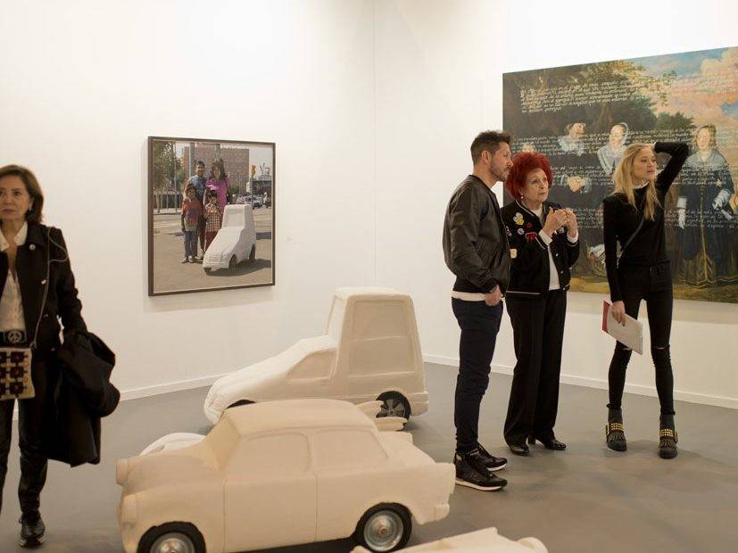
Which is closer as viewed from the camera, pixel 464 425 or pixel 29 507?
pixel 29 507

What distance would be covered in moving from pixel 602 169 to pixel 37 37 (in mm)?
4188

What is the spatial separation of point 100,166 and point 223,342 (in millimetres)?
1746

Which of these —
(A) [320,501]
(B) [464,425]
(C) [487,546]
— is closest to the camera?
(C) [487,546]

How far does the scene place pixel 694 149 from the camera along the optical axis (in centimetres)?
630

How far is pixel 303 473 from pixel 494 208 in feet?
5.72

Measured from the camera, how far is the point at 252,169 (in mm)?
7330

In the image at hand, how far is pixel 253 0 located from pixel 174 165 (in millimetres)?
1640

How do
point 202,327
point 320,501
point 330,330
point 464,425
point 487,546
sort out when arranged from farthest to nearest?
point 202,327
point 330,330
point 464,425
point 320,501
point 487,546

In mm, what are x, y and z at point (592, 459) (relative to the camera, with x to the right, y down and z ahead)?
(1257, 1030, 4945)

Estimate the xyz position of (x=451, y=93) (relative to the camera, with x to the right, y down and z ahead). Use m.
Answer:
(0.74, -1.63, 7.83)

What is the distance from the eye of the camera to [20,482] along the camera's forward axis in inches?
148

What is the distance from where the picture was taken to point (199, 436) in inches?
178

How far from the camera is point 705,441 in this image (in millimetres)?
5357

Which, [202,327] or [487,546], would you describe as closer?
[487,546]

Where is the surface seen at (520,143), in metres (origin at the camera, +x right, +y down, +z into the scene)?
(1.26, -1.11, 7.32)

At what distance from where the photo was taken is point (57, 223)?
620 centimetres

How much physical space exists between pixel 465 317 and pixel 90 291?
10.4 feet

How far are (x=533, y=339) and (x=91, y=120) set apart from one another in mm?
3553

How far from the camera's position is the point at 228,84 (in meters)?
7.18

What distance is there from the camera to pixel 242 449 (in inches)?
134

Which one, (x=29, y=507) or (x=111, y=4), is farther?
(x=111, y=4)

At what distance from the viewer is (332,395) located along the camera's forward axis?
5383mm
